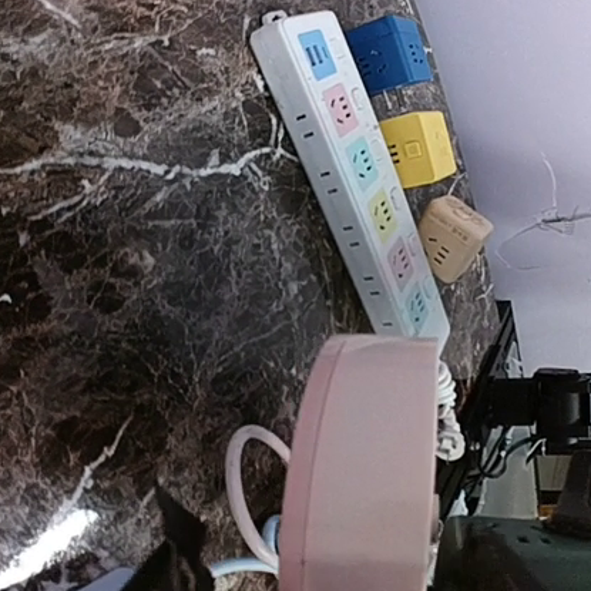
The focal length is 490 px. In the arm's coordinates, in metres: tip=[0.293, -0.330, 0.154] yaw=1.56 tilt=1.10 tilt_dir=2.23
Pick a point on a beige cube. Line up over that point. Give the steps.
Beige cube: pixel (453, 229)
Spot straight below the gripper: (346, 556)
Error right in the picture ≈ 0.306 m
Error up in the picture ≈ 0.162 m
Picture right, in the arm's axes = (cos(yaw), sin(yaw)) = (cos(1.56), sin(1.56)) = (0.011, 1.000)
Picture up, in the arm's axes = (-sin(yaw), cos(yaw)) = (-1.000, 0.011)
Move = error right · picture right + error up · picture up = 0.306 · (0.011, 1.000) + 0.162 · (-1.000, 0.011) = (-0.159, 0.308) m
Goal = tip + move = (0.293, -0.330) + (-0.159, 0.308) = (0.134, -0.022) m
Distance to move = √((-0.159)² + 0.308²) = 0.347 m
Lined up already (within 0.02 m)? 0.347 ≥ 0.02, so no
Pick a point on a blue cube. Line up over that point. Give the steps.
Blue cube: pixel (386, 46)
Spot straight below the gripper: (346, 556)
Error right in the picture ≈ 0.204 m
Error up in the picture ≈ 0.292 m
Picture right, in the arm's axes = (cos(yaw), sin(yaw)) = (cos(1.56), sin(1.56)) = (0.011, 1.000)
Picture up, in the arm's axes = (-sin(yaw), cos(yaw)) = (-1.000, 0.011)
Move = error right · picture right + error up · picture up = 0.204 · (0.011, 1.000) + 0.292 · (-1.000, 0.011) = (-0.290, 0.207) m
Goal = tip + move = (0.293, -0.330) + (-0.290, 0.207) = (0.003, -0.123) m
Distance to move = √((-0.290)² + 0.207²) = 0.356 m
Lined up already (within 0.02 m)? 0.356 ≥ 0.02, so no
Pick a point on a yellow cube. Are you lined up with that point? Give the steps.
Yellow cube: pixel (419, 141)
Spot straight below the gripper: (346, 556)
Error right in the picture ≈ 0.243 m
Error up in the picture ≈ 0.220 m
Picture right, in the arm's axes = (cos(yaw), sin(yaw)) = (cos(1.56), sin(1.56)) = (0.011, 1.000)
Picture up, in the arm's axes = (-sin(yaw), cos(yaw)) = (-1.000, 0.011)
Move = error right · picture right + error up · picture up = 0.243 · (0.011, 1.000) + 0.220 · (-1.000, 0.011) = (-0.217, 0.245) m
Goal = tip + move = (0.293, -0.330) + (-0.217, 0.245) = (0.076, -0.085) m
Distance to move = √((-0.217)² + 0.245²) = 0.327 m
Lined up (within 0.02 m)? 0.327 ≥ 0.02, so no
